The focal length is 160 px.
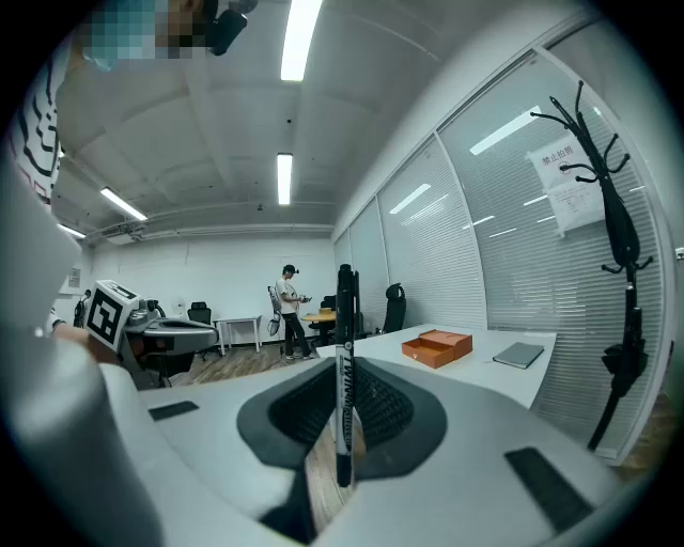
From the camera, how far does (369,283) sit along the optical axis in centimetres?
242.9

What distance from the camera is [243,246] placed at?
3638mm

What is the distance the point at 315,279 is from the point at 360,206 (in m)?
2.152

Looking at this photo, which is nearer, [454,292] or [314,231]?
[454,292]

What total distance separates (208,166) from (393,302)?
412.2 centimetres

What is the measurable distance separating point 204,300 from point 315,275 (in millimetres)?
2897

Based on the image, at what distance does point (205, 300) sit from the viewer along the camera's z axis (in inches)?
127.55

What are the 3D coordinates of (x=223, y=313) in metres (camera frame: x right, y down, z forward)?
(-2.883, 0.899, 3.318)

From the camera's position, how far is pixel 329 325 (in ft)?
9.700

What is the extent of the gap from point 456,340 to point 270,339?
3.866 meters

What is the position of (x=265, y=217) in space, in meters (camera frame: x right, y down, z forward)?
(-1.990, -1.499, 3.745)

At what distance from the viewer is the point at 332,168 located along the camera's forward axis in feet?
9.933

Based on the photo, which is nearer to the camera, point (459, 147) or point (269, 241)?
point (459, 147)

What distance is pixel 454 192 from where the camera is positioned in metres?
1.020

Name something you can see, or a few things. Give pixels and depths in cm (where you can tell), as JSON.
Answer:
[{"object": "black marker pen", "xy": [345, 352], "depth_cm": 10.1}, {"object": "box", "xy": [436, 347], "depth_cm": 71.5}, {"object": "notebook", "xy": [521, 354]}]

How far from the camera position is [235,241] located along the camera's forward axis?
3595 millimetres

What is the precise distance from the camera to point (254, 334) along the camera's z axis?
3117 millimetres

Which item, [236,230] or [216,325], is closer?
[216,325]
